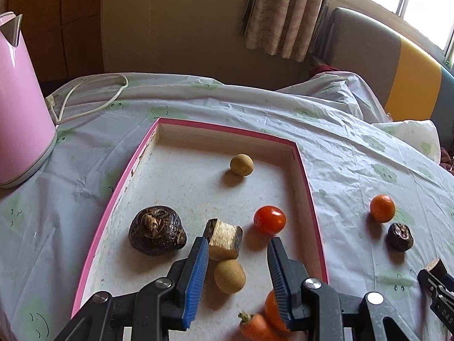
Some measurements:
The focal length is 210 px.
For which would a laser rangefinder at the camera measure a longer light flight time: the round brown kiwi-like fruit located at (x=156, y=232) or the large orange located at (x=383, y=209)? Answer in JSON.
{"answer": "the large orange"}
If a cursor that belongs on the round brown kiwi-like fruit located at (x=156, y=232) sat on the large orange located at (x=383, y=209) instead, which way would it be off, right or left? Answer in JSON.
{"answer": "right"}
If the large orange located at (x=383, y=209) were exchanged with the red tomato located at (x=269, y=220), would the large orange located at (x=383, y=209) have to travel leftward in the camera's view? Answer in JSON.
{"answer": "yes"}
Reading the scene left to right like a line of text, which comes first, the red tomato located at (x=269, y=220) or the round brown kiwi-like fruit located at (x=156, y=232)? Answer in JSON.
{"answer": "the round brown kiwi-like fruit"}
